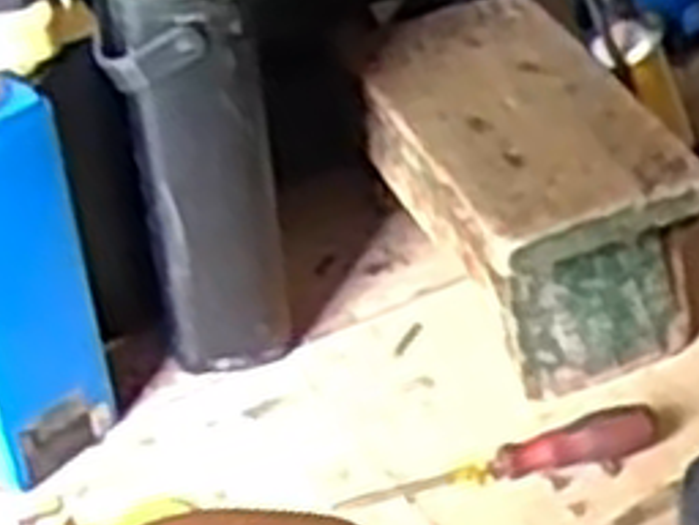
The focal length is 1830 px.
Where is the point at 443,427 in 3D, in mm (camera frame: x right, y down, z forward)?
(66, 115, 1275)

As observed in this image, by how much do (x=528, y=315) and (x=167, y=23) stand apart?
1.000 feet

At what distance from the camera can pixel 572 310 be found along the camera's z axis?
1219mm

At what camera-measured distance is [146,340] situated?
133.8 cm

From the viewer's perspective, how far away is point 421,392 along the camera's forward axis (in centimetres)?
128.5

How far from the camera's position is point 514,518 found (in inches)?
45.73

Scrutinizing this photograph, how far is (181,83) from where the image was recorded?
116.4 cm

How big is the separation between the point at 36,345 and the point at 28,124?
0.20m

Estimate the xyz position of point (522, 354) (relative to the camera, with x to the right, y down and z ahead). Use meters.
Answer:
(0.117, 0.062, 1.237)

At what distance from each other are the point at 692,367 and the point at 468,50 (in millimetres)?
283

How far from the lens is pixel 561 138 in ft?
4.10

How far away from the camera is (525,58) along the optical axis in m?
1.31

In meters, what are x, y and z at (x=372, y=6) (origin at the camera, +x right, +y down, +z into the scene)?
(0.018, -0.192, 1.394)

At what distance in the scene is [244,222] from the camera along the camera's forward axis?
1284 mm

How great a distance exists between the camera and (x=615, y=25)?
4.413 feet
